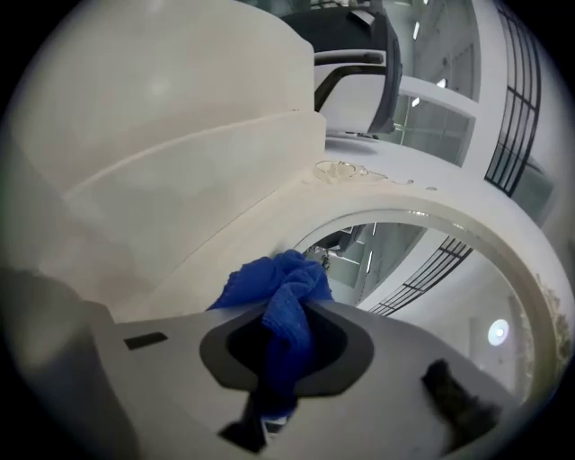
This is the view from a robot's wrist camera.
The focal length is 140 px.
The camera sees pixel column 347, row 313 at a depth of 2.9 inches.
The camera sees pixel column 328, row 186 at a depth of 9.9 inches.
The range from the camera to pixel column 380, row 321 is 2.4 inches.
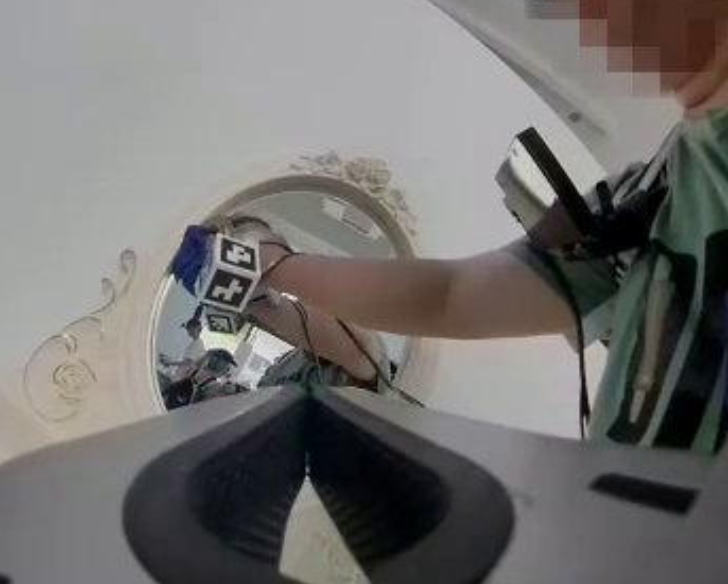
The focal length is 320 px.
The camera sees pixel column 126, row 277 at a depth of 17.4 inches.
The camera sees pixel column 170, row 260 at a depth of 18.9 inches.
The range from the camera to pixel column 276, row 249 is 17.7 inches.
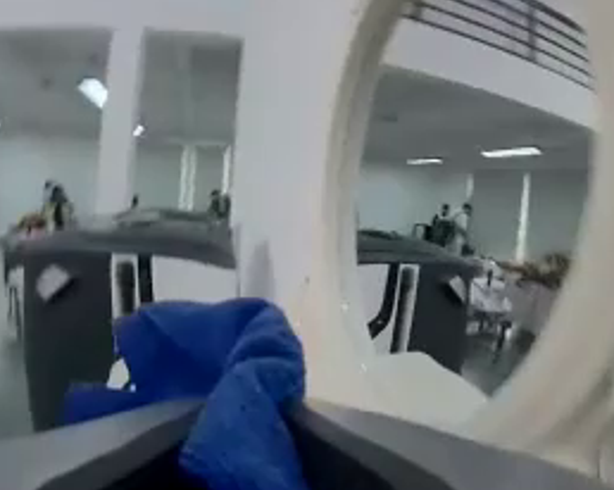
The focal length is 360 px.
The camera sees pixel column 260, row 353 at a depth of 4.0 inches.
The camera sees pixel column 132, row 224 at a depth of 42.3 inches.
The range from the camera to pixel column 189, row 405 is 3.6 inches.
